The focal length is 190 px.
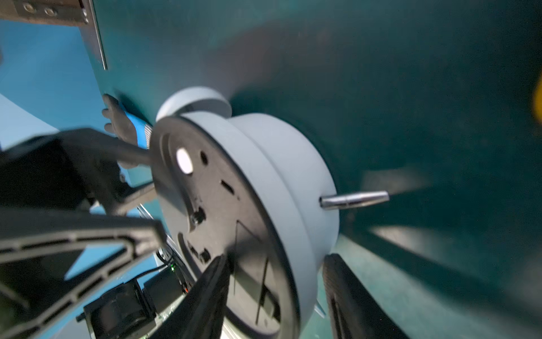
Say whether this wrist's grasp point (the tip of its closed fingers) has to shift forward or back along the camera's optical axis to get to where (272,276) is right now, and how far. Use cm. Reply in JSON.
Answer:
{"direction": "back", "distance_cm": 2.2}

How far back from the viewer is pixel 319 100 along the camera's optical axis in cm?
9.4

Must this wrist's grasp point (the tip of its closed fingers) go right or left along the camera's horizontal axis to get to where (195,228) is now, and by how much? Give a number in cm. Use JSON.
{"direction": "left", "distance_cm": 4.4}

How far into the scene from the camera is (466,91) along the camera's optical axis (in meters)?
0.061

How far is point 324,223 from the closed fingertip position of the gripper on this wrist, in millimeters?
34

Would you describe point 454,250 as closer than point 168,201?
Yes

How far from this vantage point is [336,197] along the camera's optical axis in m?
0.091

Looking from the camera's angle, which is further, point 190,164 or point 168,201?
point 168,201

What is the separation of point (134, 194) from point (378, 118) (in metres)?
0.181

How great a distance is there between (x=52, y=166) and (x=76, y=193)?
0.023 m

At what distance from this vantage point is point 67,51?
426 mm

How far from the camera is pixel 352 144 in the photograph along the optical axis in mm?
89

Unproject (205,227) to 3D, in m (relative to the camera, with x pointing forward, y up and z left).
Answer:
(0.100, -0.033, 0.034)

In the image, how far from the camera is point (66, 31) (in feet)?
1.371

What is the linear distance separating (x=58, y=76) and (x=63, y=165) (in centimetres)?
47.8

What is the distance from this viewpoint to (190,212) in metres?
0.105

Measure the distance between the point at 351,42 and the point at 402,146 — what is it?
4.4cm

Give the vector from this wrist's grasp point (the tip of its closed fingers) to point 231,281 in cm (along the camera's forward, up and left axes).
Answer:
(0.3, -0.7, 2.1)

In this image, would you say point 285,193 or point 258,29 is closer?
point 285,193

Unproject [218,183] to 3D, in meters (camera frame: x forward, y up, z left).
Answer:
(0.078, -0.009, 0.021)

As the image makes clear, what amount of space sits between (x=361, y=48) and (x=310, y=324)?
178mm

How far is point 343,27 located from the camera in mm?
78

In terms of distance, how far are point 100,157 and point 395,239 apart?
0.187 metres

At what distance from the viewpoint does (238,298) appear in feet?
0.321

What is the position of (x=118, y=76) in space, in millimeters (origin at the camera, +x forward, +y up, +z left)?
(315, 131, 253)
